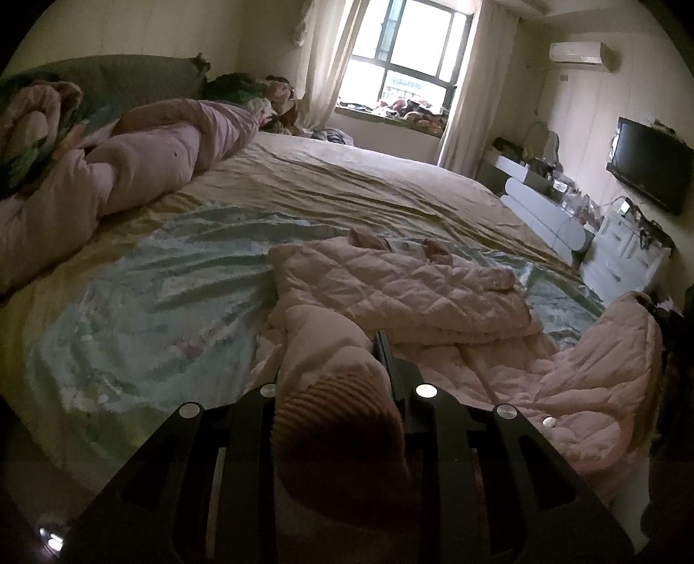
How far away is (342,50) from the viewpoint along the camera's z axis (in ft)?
6.177

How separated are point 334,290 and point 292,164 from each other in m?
0.874

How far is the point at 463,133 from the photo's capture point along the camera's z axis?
2.368m

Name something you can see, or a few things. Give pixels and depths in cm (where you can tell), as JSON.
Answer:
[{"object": "long rolled pink quilt", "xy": [143, 165], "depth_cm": 49.2}, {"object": "black flat television", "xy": [651, 165]}, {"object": "pale pink quilted padded jacket", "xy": [404, 286], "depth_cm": 38.9}]

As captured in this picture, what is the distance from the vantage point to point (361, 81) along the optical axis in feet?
8.875

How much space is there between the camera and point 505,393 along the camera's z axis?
30.5 cm

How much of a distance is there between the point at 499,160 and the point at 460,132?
50.6 cm

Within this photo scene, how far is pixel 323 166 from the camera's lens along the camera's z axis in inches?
42.99

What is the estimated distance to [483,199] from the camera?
1255 mm

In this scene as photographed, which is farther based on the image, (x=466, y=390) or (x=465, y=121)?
(x=465, y=121)

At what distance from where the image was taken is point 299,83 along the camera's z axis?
6.829ft

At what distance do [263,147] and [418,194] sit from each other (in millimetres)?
827

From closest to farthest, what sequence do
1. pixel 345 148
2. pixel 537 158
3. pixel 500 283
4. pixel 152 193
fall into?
pixel 500 283 < pixel 152 193 < pixel 345 148 < pixel 537 158

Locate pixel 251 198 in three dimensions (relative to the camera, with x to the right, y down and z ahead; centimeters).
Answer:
(-27.1, -22.5, 70.6)

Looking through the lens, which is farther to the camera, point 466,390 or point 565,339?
point 565,339

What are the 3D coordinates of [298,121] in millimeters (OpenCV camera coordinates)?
(-463, -1494, 2220)

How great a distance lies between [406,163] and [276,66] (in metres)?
1.911

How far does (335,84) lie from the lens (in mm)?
2101
